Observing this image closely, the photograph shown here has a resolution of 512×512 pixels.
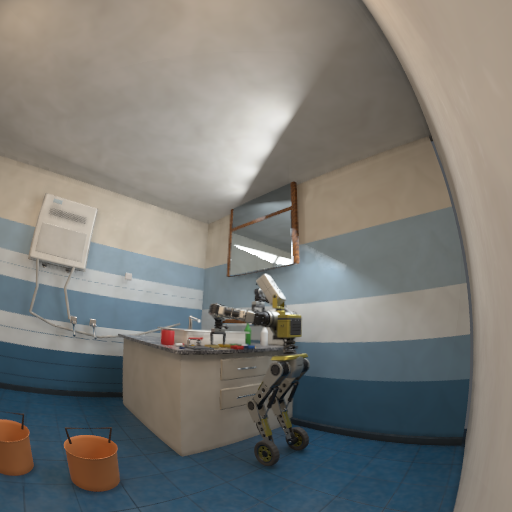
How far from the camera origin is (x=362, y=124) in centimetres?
198.1

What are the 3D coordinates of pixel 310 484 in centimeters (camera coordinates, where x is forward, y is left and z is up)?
(115.4, -33.7, -141.3)

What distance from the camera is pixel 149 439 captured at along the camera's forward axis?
1.681m

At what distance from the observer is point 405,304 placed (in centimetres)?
190.1

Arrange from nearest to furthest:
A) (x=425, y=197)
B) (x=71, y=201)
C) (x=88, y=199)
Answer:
(x=425, y=197)
(x=71, y=201)
(x=88, y=199)

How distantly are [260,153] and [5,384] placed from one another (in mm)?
3840

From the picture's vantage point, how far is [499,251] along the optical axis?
0.312 meters

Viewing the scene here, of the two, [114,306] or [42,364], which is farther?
[114,306]

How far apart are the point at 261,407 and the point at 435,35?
6.857ft

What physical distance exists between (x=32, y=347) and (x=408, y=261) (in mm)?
3980

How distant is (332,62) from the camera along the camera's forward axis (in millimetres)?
1410

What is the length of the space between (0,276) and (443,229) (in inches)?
176.26

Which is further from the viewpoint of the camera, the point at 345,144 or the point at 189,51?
the point at 345,144

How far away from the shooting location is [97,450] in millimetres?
1105

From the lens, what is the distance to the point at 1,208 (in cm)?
201.6

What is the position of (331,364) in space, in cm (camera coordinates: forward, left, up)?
(225.5, -71.4, -102.6)

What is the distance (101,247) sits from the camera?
9.744 feet

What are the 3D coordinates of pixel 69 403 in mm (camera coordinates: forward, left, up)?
(2002, 2021, -1598)

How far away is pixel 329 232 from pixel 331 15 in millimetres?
1993

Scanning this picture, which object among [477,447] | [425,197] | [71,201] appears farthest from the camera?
[71,201]

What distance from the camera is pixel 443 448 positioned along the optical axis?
1.228 metres

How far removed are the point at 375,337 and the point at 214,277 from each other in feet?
8.223

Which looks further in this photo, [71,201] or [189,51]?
[71,201]
